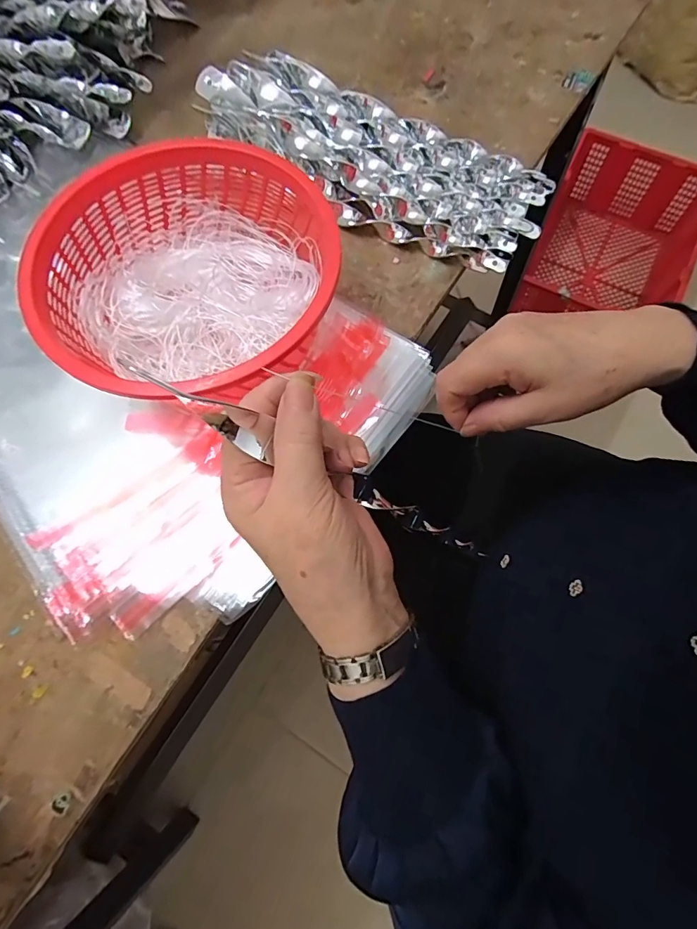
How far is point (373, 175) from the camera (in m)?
0.349
